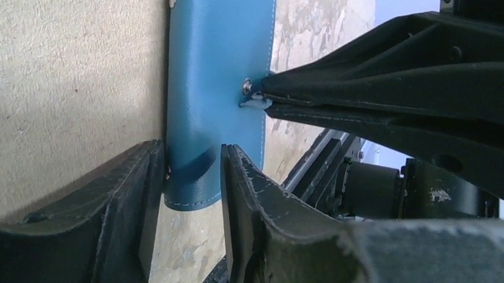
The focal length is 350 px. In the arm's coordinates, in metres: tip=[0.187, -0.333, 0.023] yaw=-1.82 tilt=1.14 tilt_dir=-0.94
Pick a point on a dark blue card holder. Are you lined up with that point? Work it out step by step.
Dark blue card holder: pixel (223, 4)
Spot straight below the gripper: (183, 148)
Error right in the image ≈ 0.018 m
Error up in the image ≈ 0.063 m
Image right, in the arm's axes = (cos(yaw), sin(yaw)) = (cos(-1.82), sin(-1.82)) = (-0.247, -0.969)
Image up, in the arm's axes = (-sin(yaw), cos(yaw)) = (0.969, -0.247)
Move = error right × image right + error up × image up = 0.018 × (-0.247, -0.969) + 0.063 × (0.969, -0.247) = (0.057, -0.033) m
Target = tip + move = (0.187, -0.333) + (0.057, -0.033) = (0.244, -0.366) m
Length of the move = √(0.057² + (-0.033)²) = 0.066 m
Lined up (within 0.02 m)? 0.066 ≥ 0.02, so no
